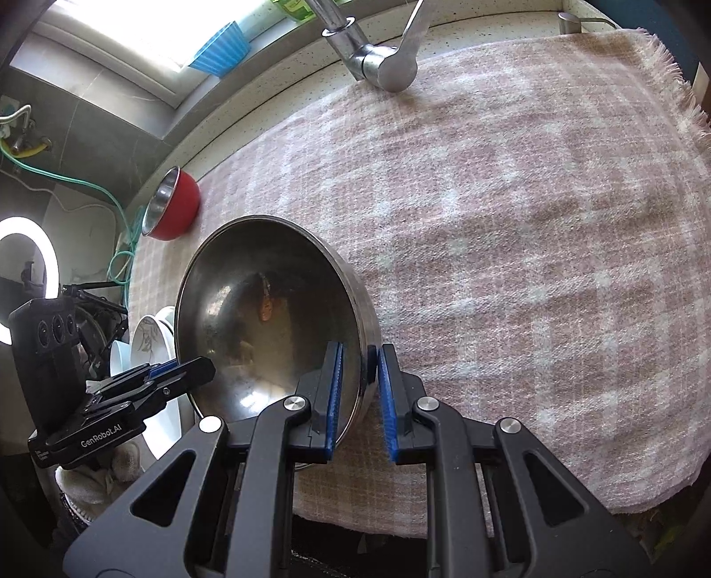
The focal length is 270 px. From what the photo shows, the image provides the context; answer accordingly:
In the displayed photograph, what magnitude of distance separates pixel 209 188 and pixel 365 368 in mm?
352

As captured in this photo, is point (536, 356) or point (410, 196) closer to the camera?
point (536, 356)

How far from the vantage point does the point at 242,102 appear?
372 millimetres

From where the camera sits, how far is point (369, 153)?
0.213m

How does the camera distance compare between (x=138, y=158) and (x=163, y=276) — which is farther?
(x=138, y=158)

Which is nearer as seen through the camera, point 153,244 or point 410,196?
point 410,196

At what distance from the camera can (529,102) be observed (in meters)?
0.154

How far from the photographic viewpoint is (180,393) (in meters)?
0.142

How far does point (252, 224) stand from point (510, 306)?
0.533ft

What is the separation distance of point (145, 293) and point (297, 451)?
0.485 metres

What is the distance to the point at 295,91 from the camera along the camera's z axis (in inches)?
13.74

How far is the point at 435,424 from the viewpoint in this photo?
0.068 metres

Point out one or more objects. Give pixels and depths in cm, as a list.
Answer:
- pink plaid cloth (511, 249): 15.1 cm

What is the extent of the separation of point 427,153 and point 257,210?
17.3 centimetres

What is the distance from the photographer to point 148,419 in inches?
10.00

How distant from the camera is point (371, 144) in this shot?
0.214 meters

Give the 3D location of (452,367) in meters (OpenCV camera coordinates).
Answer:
(0.059, 0.053, 0.156)

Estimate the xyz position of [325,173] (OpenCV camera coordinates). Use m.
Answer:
(-0.028, -0.096, 0.230)
